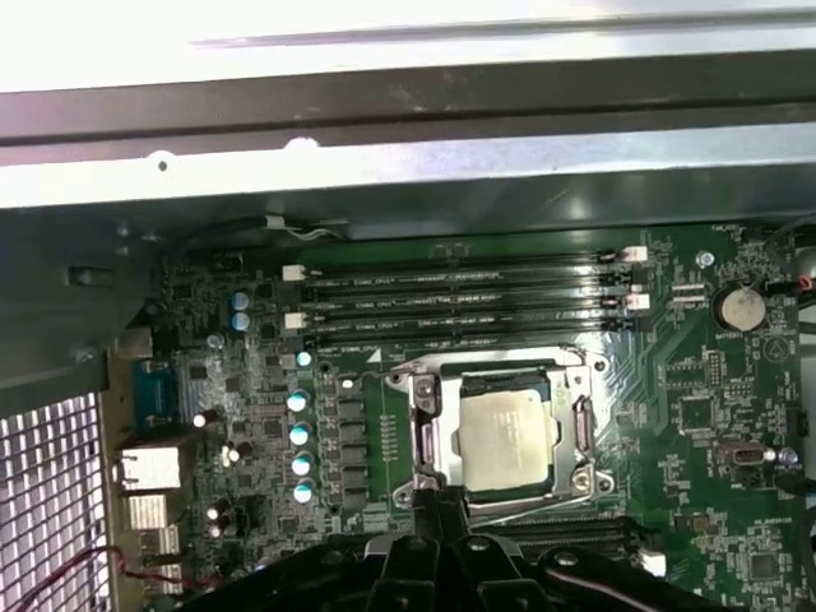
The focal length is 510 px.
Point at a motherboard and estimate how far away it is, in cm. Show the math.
Location: (596, 379)
Endpoints: (138, 417), (803, 417)
Size in the image = 803 - 138 = 665 px
Real size ~ 30.4 cm
Depth = focal length * real size / size in the image = 510 * 30.4 / 665 = 23.3 cm
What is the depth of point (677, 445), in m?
0.236
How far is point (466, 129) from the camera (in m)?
0.083
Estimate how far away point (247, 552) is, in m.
0.234
